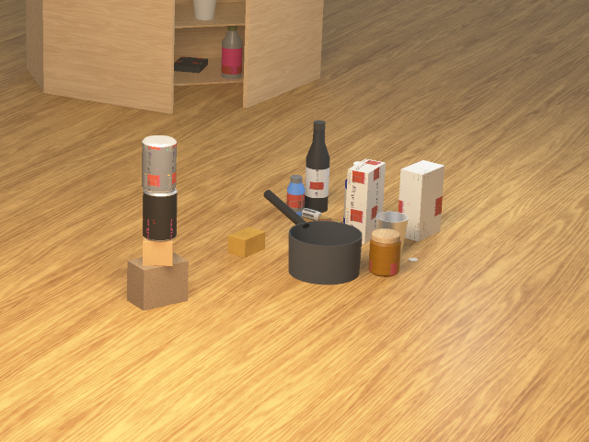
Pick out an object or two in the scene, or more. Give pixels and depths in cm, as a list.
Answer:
- box (157,253): 402.7 cm

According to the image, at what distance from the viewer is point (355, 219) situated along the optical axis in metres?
4.479

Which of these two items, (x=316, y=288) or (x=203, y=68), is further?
(x=203, y=68)

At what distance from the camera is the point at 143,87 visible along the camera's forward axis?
215.51 inches

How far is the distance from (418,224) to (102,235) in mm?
765

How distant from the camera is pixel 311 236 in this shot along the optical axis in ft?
14.296

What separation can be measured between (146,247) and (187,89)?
1.768 meters

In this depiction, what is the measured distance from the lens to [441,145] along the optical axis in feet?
17.299

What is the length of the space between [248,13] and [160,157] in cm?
158.3

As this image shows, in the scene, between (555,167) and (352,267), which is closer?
(352,267)

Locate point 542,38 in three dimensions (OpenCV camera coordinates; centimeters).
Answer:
(87.2, -64.2, 652.6)

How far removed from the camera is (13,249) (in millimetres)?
4372

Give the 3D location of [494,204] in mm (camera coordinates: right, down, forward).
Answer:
(518, -42, 4804)

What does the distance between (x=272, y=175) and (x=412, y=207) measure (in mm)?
582

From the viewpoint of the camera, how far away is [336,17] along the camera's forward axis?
6.713 m

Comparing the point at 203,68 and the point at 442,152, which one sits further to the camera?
the point at 203,68

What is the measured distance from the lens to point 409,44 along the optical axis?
20.892 ft

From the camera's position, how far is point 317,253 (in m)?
4.204
